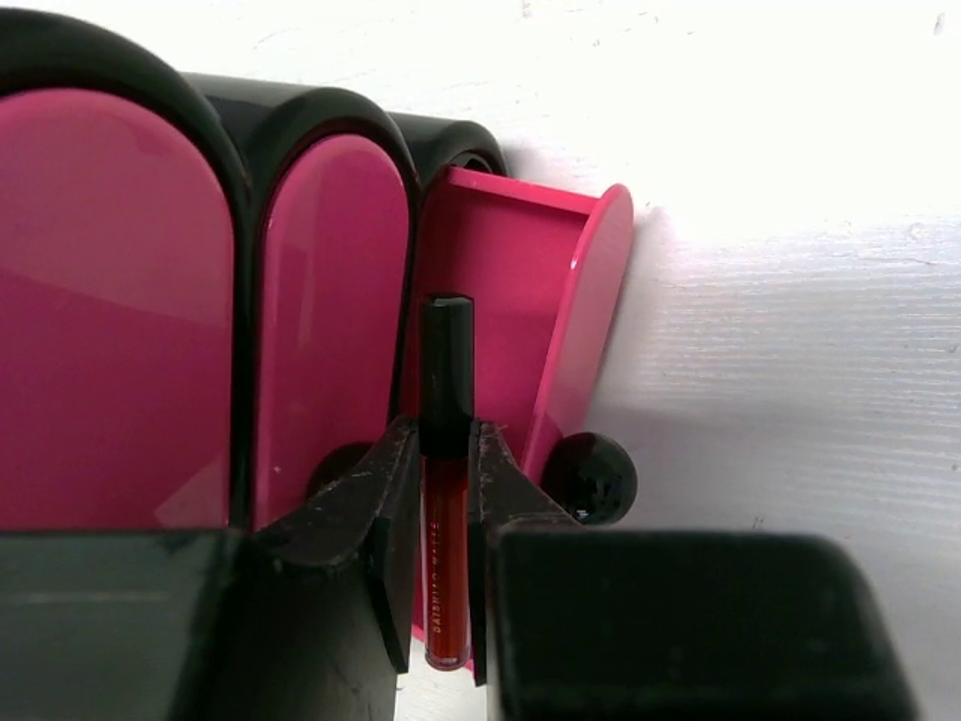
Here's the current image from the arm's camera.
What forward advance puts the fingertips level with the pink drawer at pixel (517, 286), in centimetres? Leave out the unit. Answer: 7.2
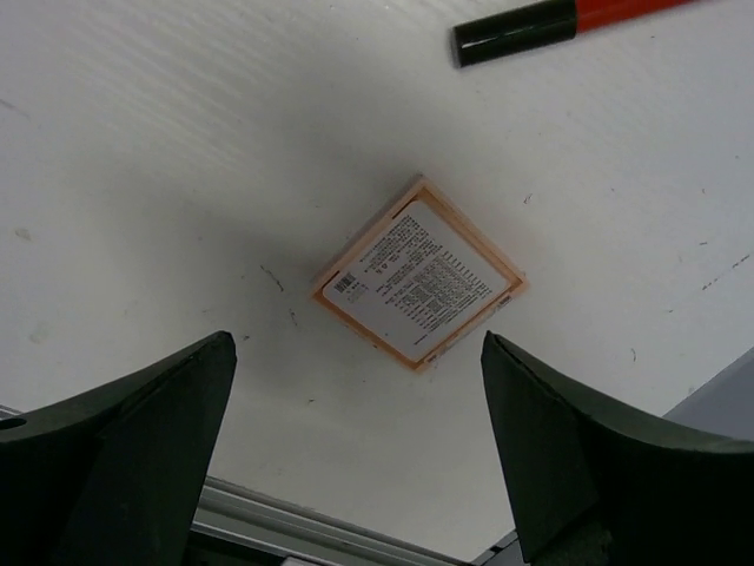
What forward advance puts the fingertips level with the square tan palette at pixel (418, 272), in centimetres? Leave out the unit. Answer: 5.2
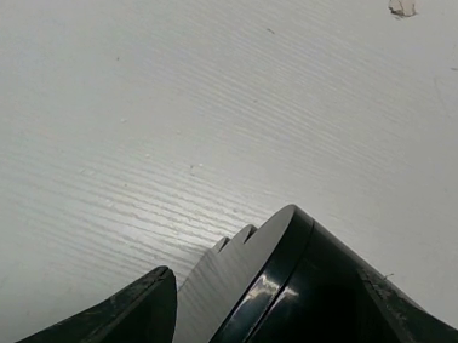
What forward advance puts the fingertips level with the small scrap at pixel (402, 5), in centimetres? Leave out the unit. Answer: 31.3
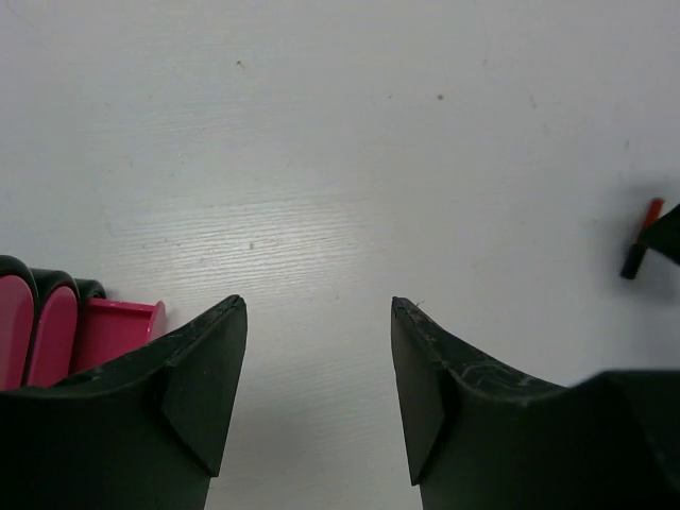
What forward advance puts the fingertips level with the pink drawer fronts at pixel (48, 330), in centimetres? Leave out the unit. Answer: 3.4
